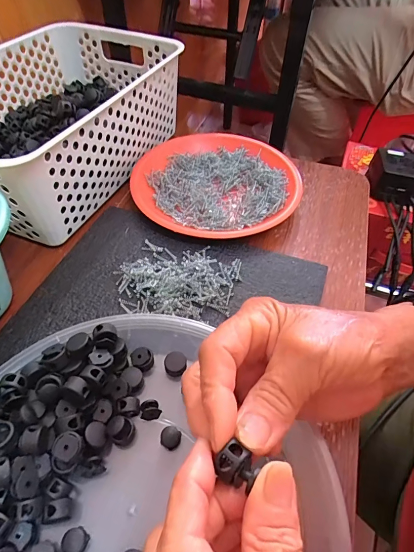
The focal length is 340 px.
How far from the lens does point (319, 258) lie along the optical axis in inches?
14.60

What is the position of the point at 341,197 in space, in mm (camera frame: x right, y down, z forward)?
(171, -99, 436)

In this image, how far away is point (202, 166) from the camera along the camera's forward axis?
439 millimetres

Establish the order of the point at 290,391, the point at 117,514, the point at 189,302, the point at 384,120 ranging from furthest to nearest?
the point at 384,120 → the point at 189,302 → the point at 117,514 → the point at 290,391

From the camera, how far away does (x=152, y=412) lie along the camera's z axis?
240mm

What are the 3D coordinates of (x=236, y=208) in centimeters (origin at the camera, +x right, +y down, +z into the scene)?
(3.5, -7.9, 40.2)

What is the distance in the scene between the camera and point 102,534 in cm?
20.7

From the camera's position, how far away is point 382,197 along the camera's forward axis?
54.7 cm

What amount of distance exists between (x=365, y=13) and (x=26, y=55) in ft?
1.916

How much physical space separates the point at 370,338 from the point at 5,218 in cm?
25.5

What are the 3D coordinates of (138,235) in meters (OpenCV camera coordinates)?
(-0.072, -0.043, 0.364)

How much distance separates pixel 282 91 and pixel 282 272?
0.456 metres

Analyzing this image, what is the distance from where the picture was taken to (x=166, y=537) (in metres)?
0.121

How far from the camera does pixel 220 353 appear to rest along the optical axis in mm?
170

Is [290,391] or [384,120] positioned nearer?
[290,391]

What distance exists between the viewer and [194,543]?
118 mm

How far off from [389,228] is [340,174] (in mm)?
145

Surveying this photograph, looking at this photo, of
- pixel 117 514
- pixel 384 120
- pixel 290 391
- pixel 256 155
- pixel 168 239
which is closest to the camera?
pixel 290 391

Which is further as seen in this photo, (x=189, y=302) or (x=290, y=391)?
(x=189, y=302)

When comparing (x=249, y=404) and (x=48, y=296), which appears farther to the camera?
(x=48, y=296)

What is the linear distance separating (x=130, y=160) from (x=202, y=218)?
4.62 inches

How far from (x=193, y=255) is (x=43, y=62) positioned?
36.3cm

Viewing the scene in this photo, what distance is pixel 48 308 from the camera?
30.7 cm
